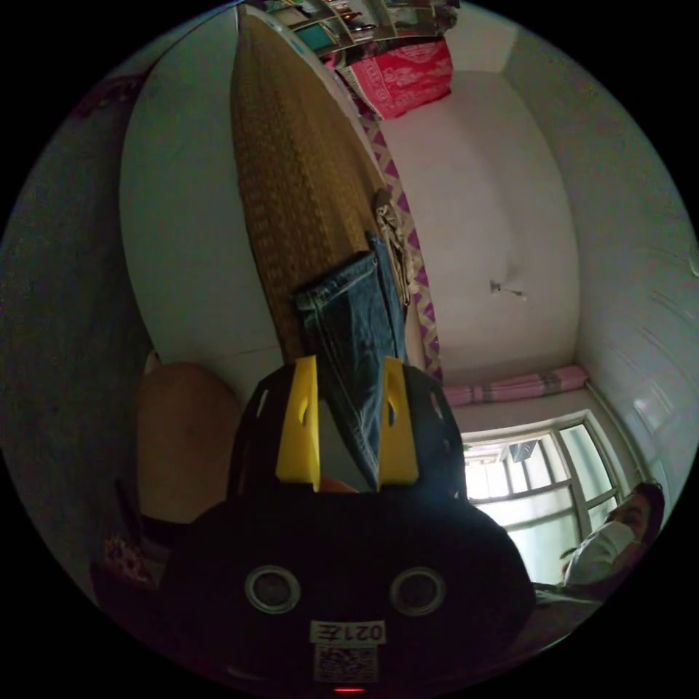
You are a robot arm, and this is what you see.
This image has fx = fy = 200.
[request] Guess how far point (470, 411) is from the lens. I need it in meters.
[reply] Around 1.717m.
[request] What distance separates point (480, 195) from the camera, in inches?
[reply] I'd estimate 47.5in.
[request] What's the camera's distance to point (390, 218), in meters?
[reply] I'd estimate 0.410m.
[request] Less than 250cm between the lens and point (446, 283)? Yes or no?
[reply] yes
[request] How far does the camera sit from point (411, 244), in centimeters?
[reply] 155.2cm or so.
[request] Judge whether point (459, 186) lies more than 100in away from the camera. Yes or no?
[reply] no
